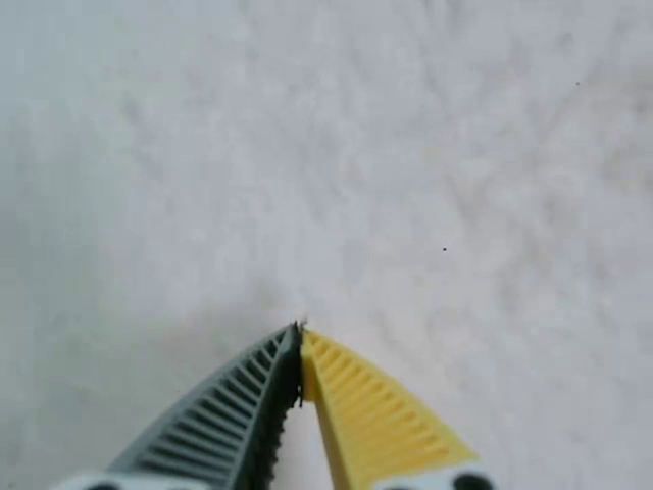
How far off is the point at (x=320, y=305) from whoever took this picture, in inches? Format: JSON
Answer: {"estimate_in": 5.5}
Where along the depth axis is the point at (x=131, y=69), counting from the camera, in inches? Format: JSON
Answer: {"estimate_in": 6.3}
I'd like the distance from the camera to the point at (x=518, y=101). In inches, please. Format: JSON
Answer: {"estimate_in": 5.9}
